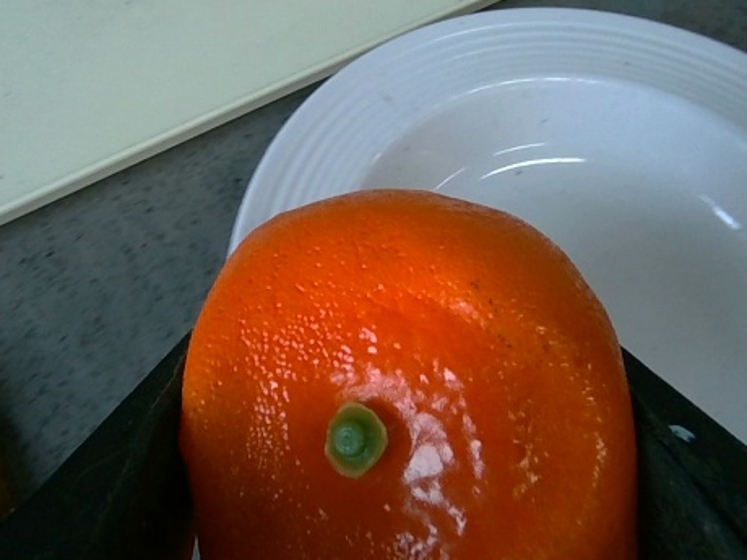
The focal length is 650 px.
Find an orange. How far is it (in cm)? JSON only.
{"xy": [411, 383], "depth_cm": 7.1}
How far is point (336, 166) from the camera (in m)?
0.20
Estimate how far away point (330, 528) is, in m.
0.07
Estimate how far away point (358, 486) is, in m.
0.07
